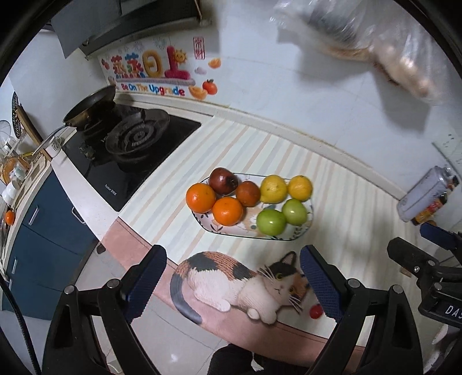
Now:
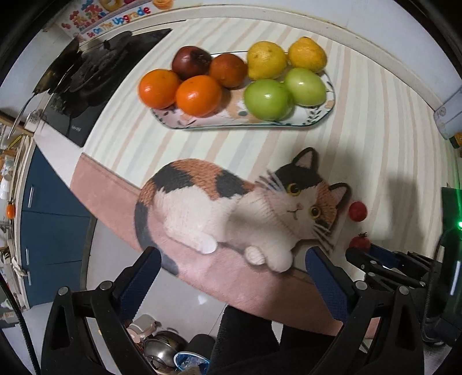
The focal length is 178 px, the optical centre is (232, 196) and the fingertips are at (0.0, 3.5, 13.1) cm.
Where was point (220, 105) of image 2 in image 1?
[240, 219]
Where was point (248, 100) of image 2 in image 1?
[259, 223]
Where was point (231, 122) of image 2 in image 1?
[246, 234]
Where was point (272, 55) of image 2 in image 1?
[278, 190]
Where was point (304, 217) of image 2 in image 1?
[284, 292]
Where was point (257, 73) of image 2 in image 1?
[266, 199]
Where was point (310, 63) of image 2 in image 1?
[301, 196]
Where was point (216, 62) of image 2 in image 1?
[242, 190]
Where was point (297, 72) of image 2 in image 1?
[292, 204]
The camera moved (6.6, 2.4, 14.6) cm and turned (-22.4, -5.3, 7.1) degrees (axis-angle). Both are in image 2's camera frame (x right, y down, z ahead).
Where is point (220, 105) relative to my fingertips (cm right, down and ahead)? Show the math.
Match in image 1: (240, 219)
Lens distortion: too large to triangulate
Depth by eye ≈ 23.4 cm
Right of the camera ≈ -1.7 cm
Down from the camera ≈ -13.2 cm
Offset = (right, down, depth) − fingertips = (-1.7, -13.2, 23.4) − (0.0, 3.5, 13.1) = (-1.7, -16.7, 10.3) cm
Is that point where the fingertips would close? no
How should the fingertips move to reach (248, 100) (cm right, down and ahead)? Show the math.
Match in image 1: (259, 223)
Lens distortion: too large to triangulate
Depth by eye ≈ 18.7 cm
Right of the camera ≈ 1.9 cm
Down from the camera ≈ -11.3 cm
Offset = (right, down, depth) − fingertips = (1.9, -11.3, 18.7) − (0.0, 3.5, 13.1) = (1.9, -14.8, 5.6) cm
Is that point where the fingertips would close? no
